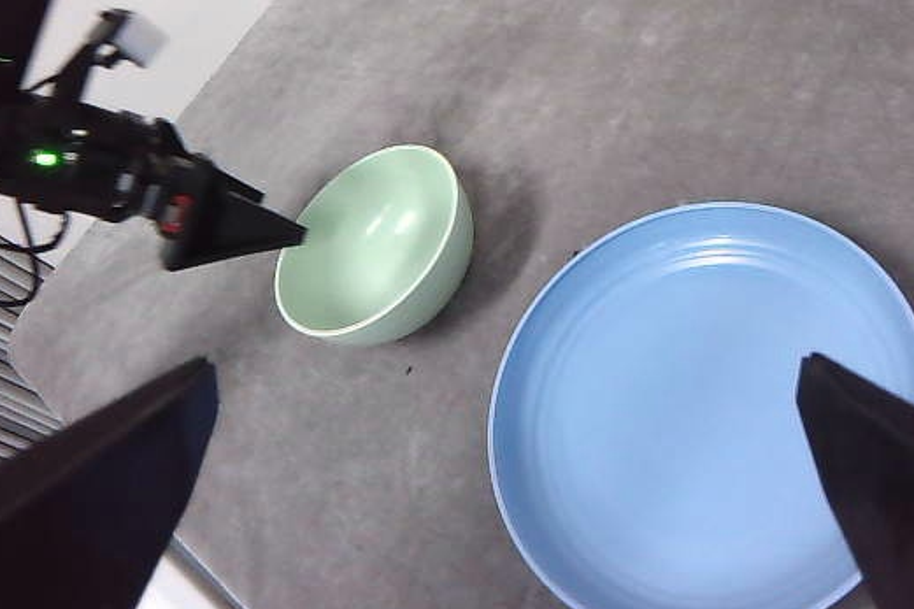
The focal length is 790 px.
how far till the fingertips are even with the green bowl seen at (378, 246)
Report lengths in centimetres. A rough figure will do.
39cm or so.
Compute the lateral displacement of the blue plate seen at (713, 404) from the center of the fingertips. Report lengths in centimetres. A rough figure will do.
My estimate is 9cm to the right.
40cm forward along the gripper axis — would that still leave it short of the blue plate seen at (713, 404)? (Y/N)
N
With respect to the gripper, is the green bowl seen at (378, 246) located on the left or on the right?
Going by the photo, left.
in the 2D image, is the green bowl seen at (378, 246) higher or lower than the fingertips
The green bowl seen at (378, 246) is higher in the 2D image.
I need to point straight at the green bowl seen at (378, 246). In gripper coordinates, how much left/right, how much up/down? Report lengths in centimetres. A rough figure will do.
Move the gripper 9cm to the left and 16cm down.
